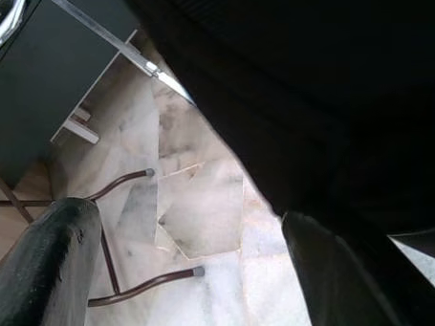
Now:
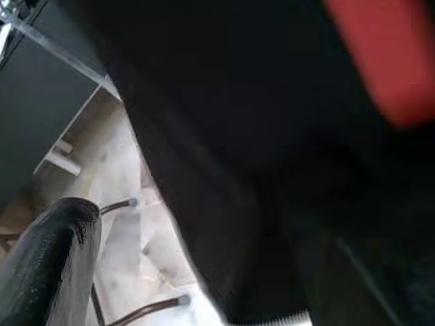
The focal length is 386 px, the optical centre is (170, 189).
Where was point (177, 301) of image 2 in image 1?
[192, 272]
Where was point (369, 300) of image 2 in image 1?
on the gripper
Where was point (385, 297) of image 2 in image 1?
on the gripper
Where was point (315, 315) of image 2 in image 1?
on the gripper
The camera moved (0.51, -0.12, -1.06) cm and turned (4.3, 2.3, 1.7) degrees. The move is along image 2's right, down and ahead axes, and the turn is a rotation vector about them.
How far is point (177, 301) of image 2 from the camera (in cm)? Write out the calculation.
Match in image 1: (192, 272)
Lens distortion: small
With the camera's turn undone = (192, 272) rotated by (-4.3, -2.3, -1.7) degrees = (180, 302)
Shift in x = 180 - 177 = 3 px, too small to triangulate
Depth ≈ 94.6 cm
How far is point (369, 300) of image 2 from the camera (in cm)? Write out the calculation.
Match in image 1: it moves with the camera, so can't triangulate
Depth ≈ 6.4 cm
